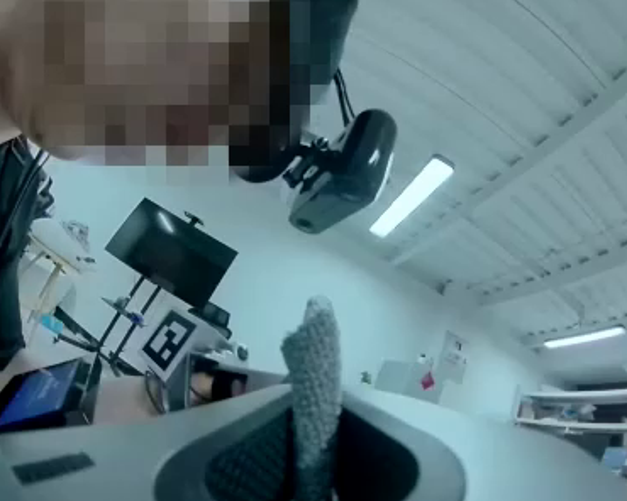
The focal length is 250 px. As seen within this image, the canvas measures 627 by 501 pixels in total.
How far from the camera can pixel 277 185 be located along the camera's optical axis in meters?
3.221

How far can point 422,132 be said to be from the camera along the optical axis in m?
1.895

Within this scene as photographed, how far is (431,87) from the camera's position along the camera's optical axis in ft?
5.117

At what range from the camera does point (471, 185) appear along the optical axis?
2.043 meters

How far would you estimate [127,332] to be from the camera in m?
2.171

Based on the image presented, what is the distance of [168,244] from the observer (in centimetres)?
240.6

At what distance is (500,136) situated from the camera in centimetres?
156.6

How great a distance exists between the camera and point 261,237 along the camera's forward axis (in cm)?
311.8

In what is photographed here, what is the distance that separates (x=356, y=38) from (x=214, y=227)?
2.473 metres

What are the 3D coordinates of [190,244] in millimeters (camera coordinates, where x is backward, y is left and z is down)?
(-2458, 1247, -61)

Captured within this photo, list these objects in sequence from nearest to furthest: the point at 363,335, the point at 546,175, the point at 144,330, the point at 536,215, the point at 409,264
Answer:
the point at 546,175
the point at 536,215
the point at 144,330
the point at 363,335
the point at 409,264

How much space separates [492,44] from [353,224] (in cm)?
243.7

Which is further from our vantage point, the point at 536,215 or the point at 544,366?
the point at 544,366

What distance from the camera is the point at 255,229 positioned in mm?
3138

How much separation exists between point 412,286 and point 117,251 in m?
3.579

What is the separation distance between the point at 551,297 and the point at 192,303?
13.921ft

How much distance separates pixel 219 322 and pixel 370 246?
2.143 meters

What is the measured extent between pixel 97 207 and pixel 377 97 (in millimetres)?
3447

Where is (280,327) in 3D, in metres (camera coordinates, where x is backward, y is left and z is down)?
(-2.740, 0.366, 0.850)

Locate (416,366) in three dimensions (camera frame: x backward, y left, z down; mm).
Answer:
(-2423, -1066, 1213)

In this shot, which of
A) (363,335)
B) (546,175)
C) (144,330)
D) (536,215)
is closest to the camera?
(546,175)

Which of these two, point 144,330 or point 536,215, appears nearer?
point 536,215

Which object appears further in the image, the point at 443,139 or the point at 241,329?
the point at 241,329
